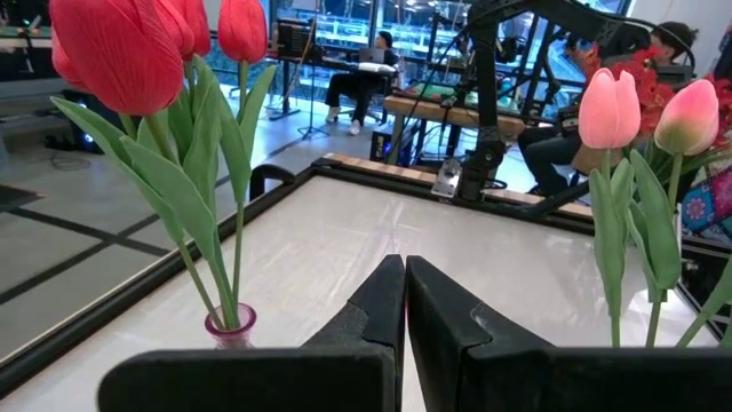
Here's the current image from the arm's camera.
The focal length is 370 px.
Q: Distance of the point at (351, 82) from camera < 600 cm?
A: Yes
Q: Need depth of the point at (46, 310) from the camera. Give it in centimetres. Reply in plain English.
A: Measured from the camera, the point at (46, 310) is 147.8 cm away.
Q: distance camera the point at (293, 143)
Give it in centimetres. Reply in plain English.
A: The range from the camera to the point at (293, 143) is 365.3 cm.
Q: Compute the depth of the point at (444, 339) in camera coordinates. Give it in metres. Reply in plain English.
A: Measured from the camera, the point at (444, 339) is 0.067 m away.
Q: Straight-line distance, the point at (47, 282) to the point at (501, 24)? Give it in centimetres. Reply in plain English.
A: The point at (47, 282) and the point at (501, 24) are 202.6 cm apart.
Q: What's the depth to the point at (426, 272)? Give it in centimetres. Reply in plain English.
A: The estimated depth of the point at (426, 272) from the camera is 9.1 cm.
